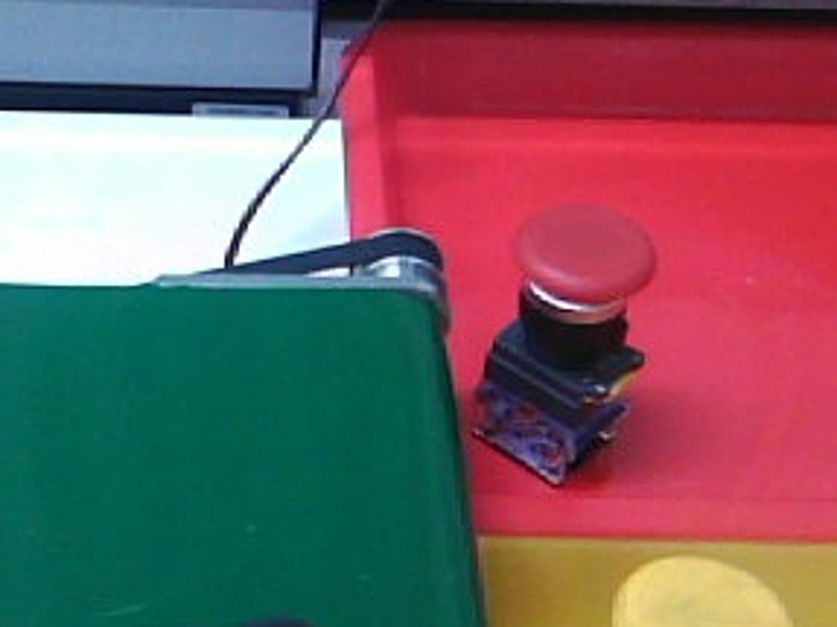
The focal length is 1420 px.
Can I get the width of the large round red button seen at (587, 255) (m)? about 0.036 m
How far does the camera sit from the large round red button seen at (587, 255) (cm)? about 38.1 cm
